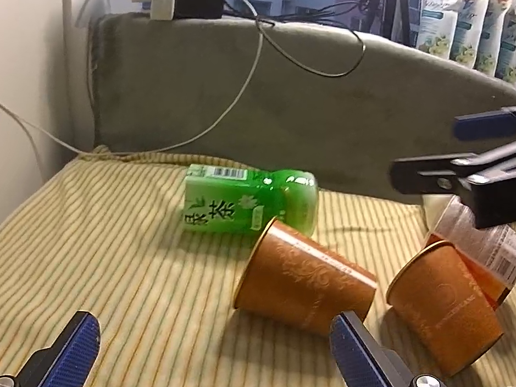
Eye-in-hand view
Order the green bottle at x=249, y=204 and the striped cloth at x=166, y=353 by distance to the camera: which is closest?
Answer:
striped cloth
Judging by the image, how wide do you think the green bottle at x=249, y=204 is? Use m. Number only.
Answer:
0.060
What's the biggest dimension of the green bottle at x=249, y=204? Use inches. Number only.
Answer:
4.5
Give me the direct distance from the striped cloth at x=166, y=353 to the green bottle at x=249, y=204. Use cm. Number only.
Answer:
14.1
